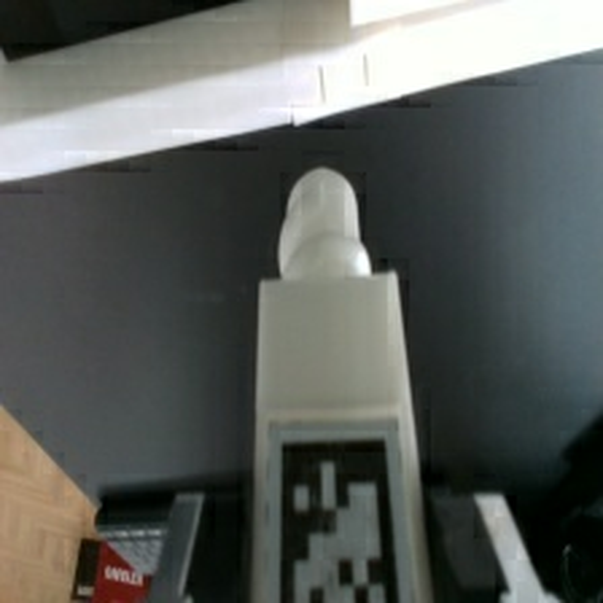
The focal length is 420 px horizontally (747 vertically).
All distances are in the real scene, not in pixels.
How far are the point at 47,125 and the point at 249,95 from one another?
10.1cm

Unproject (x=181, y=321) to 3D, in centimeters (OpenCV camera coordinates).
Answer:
(-10.2, 1.2, 34.9)

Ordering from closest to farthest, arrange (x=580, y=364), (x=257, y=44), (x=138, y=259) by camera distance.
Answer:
(x=257, y=44) → (x=138, y=259) → (x=580, y=364)

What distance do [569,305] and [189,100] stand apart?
0.29m

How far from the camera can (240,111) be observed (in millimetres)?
205

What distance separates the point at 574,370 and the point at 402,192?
0.21 m

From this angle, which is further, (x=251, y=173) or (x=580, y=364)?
(x=580, y=364)

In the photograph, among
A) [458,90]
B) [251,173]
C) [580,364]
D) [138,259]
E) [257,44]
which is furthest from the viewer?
[580,364]

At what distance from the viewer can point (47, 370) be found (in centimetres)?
38.8

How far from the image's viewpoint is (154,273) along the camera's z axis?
0.32 meters

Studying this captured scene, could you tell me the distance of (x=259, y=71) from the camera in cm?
19.6

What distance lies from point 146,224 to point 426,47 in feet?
0.64

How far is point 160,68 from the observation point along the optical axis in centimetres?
20.6

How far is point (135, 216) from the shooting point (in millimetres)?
289

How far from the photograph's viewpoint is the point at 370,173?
0.869 ft

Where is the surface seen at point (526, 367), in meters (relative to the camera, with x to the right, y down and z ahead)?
(0.192, 0.035, 0.373)

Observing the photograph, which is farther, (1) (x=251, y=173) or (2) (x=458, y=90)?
(1) (x=251, y=173)

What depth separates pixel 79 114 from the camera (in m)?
0.21

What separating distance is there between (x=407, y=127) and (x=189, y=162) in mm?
133

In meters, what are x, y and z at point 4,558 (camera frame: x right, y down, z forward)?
(-1.326, 0.648, 1.860)

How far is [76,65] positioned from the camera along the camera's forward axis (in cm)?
21.7

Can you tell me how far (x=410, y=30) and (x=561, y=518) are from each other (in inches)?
20.22

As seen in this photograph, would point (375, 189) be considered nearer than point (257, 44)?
No
